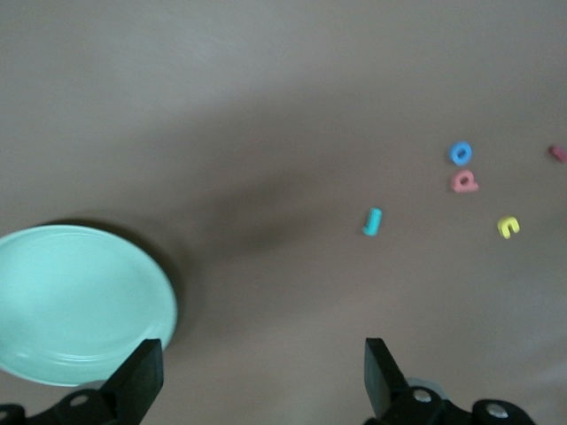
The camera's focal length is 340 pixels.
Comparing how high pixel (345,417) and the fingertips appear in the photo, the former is lower.
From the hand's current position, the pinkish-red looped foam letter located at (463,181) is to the right.
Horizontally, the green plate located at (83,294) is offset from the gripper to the left.
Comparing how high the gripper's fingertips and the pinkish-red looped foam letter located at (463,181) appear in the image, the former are lower.
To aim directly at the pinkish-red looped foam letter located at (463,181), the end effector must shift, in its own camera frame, up.
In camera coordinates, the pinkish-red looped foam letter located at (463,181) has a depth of 16.3 inches.
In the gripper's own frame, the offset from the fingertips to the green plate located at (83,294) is 8.3 inches to the left, 1.6 inches down and 8.0 inches forward.
